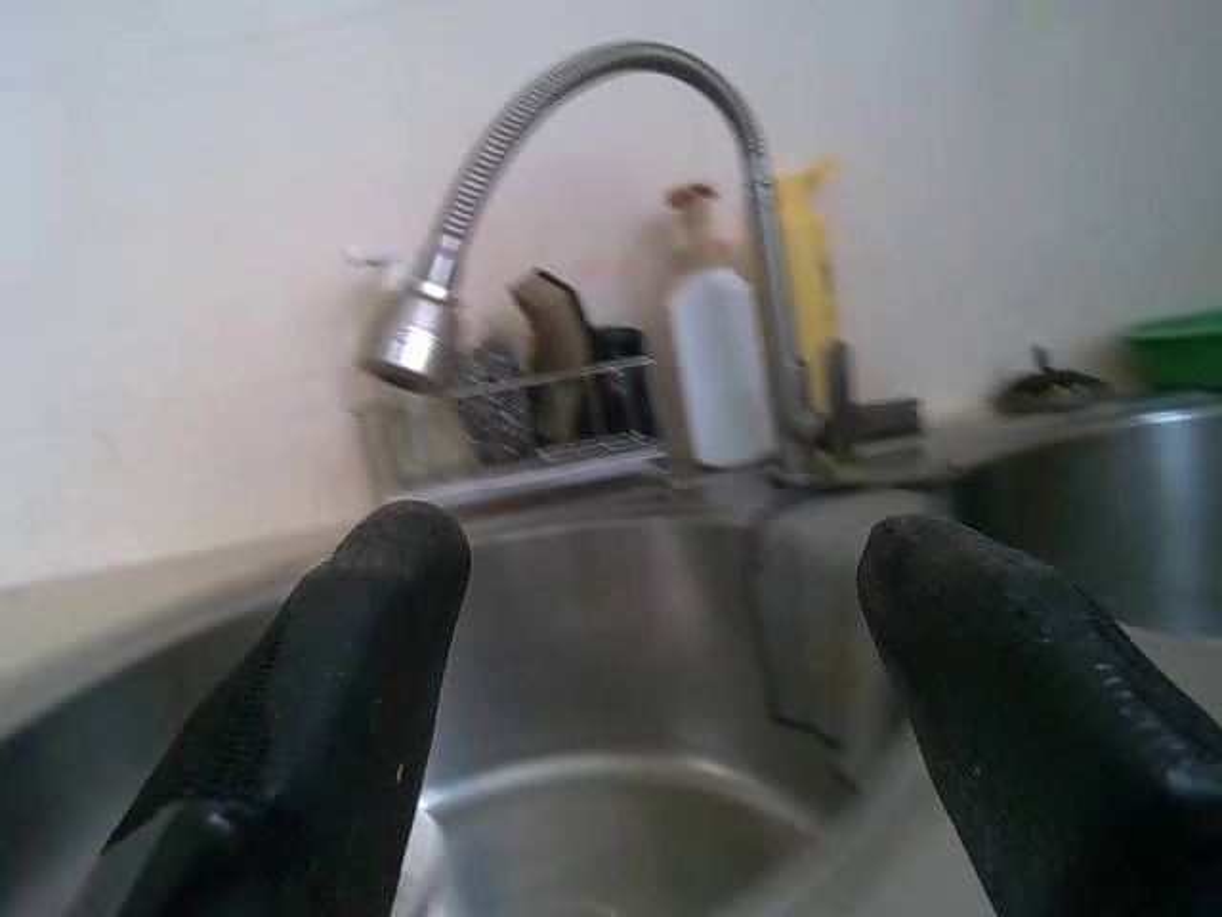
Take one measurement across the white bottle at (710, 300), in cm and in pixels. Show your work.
Actual size ≈ 19.1 cm
Edges: (692, 183), (736, 467)
Size in the image = √((736 − 692)² + (467 − 183)²) = 287 px
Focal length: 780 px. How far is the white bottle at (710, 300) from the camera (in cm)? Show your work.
Distance = focal length × actual size / size in the image = 780 × 19.1 / 287 = 51.9 cm
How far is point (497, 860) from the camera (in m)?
0.45
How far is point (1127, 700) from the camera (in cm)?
6.1
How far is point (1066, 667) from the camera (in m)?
0.07
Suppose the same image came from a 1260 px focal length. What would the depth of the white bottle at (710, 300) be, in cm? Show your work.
Distance = focal length × actual size / size in the image = 1260 × 19.1 / 287 = 83.9 cm
